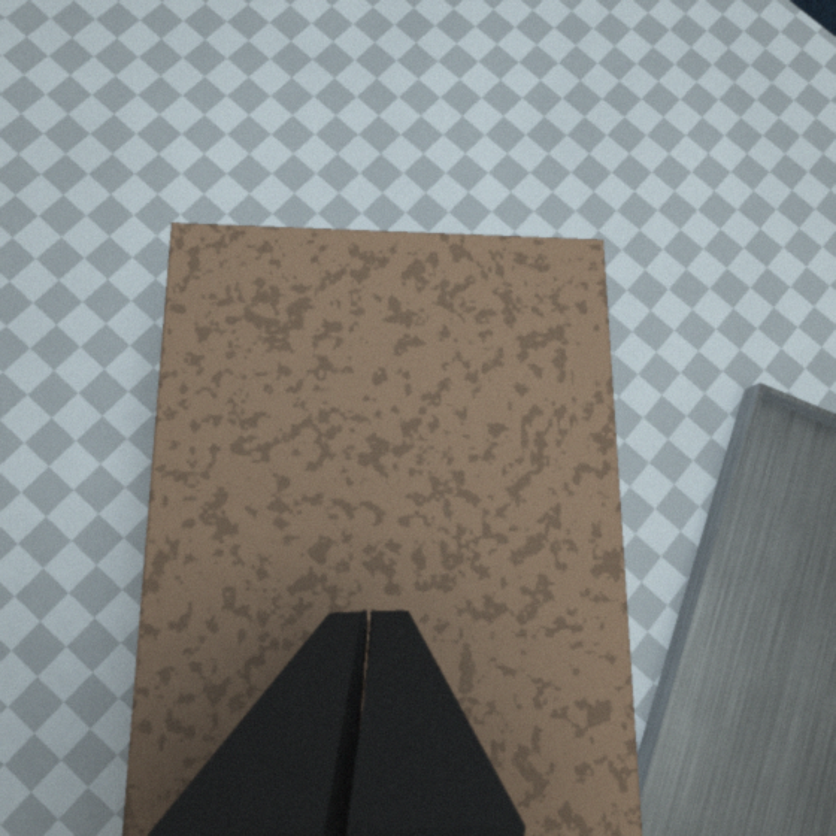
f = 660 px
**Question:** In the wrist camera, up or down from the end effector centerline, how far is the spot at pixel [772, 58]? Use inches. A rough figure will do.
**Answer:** up 4 inches

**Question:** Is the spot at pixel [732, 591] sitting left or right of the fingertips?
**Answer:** right

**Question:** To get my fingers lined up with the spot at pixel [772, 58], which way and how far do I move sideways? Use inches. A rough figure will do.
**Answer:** right 7 inches

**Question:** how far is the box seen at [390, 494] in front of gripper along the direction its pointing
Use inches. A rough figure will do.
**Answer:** 2 inches

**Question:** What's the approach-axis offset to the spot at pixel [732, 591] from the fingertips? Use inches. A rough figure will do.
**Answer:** 4 inches

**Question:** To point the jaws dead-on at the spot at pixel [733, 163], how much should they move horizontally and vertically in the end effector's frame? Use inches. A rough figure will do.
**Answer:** right 6 inches, up 2 inches

